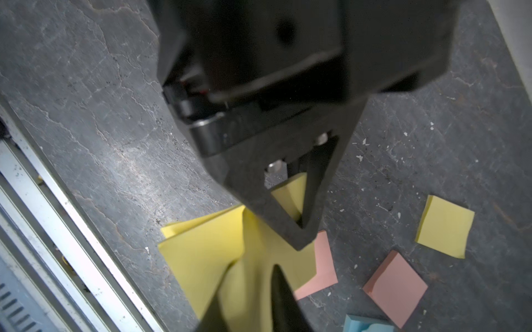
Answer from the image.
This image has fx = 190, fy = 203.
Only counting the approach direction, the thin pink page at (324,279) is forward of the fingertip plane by 11.5 cm.
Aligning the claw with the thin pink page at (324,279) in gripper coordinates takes 9.9 cm to the right and 17.5 cm down.
